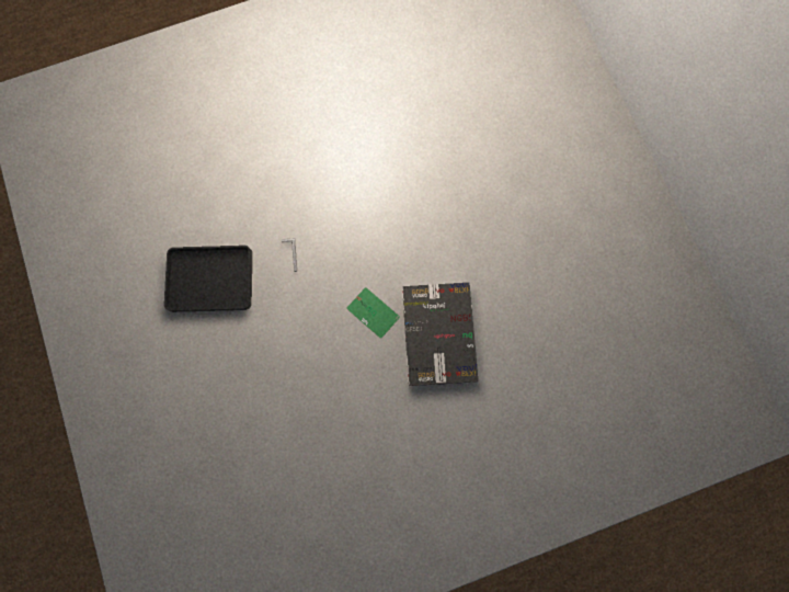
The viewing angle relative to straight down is 12°.
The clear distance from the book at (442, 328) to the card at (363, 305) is 0.8 centimetres.
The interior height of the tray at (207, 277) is 1.3 centimetres.
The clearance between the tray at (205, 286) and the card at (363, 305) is 17.6 centimetres.
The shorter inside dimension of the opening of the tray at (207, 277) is 11.2 centimetres.
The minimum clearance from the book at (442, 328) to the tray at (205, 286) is 27.8 centimetres.
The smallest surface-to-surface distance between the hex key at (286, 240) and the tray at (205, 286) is 5.8 centimetres.
